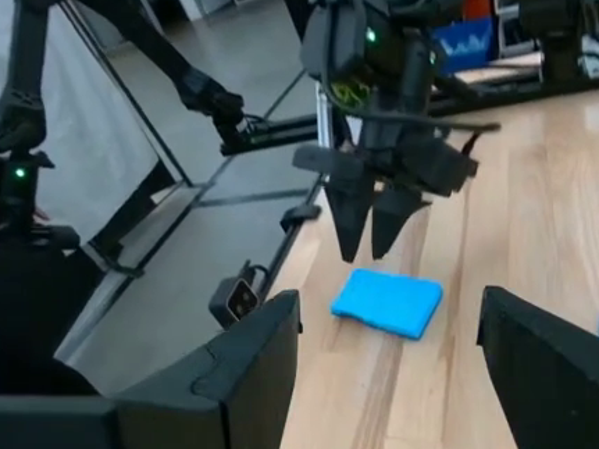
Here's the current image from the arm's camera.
Q: What's the depth to pixel (118, 291)? Roughly is fine.
A: 2.4 m
Q: Is it the case that pixel (74, 211) lies farther from the camera than pixel (291, 102)?
A: no
Q: Let me know the depth of pixel (494, 35). Roughly is fine.
A: 2.2 m
Q: Estimate the distance from the camera to pixel (86, 211). Roughly is fine.
A: 2.4 m
